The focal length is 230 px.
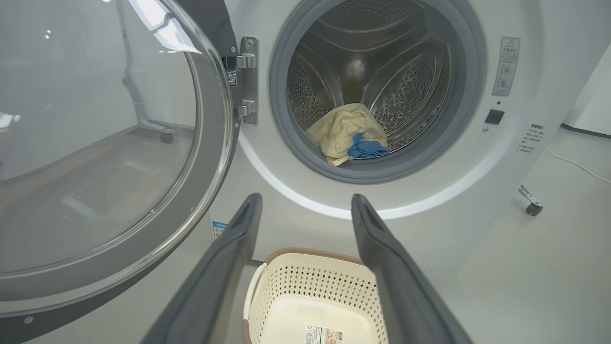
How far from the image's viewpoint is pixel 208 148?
0.910ft

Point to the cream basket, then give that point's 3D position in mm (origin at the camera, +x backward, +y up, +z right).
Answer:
[315, 296], at (-531, -296, 23)

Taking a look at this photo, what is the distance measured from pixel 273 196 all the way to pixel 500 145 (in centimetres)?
39.8

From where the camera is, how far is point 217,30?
0.268 m

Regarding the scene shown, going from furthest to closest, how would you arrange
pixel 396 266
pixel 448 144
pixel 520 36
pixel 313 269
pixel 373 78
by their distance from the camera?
pixel 373 78 → pixel 313 269 → pixel 448 144 → pixel 520 36 → pixel 396 266

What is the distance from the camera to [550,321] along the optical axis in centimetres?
54.6

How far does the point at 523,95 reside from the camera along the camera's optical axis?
0.320 meters

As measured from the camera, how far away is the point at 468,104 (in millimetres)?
341

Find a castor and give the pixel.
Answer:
[531, 208]

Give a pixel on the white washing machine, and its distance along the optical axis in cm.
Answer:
(477, 157), 38.2 cm

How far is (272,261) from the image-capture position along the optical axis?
0.470 metres

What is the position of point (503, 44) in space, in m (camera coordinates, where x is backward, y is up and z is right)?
(-0.298, 0.166, 0.264)

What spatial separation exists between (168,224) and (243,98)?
209 millimetres

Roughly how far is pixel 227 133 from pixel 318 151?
228mm

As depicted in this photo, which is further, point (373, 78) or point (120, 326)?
point (373, 78)

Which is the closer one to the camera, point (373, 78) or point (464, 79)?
point (464, 79)

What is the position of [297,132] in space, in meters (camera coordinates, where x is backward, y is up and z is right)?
(-0.418, 0.062, -0.015)

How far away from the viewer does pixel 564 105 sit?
310mm

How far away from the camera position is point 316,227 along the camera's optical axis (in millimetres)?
494

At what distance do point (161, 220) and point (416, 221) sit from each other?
42.5 centimetres
